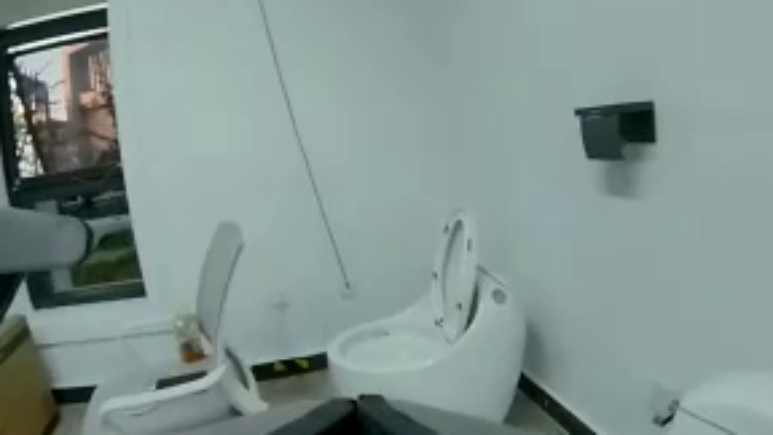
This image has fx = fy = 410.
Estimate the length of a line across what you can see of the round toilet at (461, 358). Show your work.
Physical size ≈ 47.1 cm
Edges: (409, 309), (508, 404)
Size in pixels = √((508 - 409)² + (404 - 309)²) = 137 px
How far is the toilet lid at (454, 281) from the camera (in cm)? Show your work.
Physical size ≈ 40.1 cm
Edges: (454, 216), (454, 339)
Size in pixels = 339 - 216 = 123 px
Depth = focal length × physical size / size in pixels = 410 × 40.1 / 123 = 133.7 cm
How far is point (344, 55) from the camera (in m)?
1.77
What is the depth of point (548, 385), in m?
1.36
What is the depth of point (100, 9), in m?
1.70
